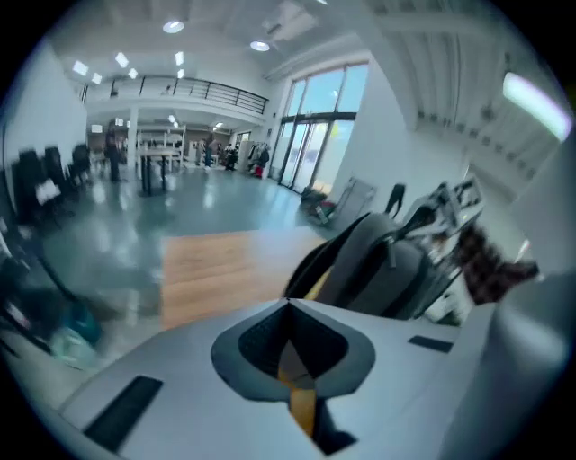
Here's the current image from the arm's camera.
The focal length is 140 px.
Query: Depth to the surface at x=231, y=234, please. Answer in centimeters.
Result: The depth of the surface at x=231, y=234 is 75.3 cm.
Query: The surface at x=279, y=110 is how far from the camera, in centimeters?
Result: The distance between the lens and the surface at x=279, y=110 is 417.5 cm.
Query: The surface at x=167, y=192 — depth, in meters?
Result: The surface at x=167, y=192 is at a depth of 2.168 m.
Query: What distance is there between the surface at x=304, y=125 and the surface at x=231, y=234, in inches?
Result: The straight-line distance between the surface at x=304, y=125 and the surface at x=231, y=234 is 191.2 in.
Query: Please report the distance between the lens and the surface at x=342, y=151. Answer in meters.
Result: The surface at x=342, y=151 sits 3.164 m from the camera.
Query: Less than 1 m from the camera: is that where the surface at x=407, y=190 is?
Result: No
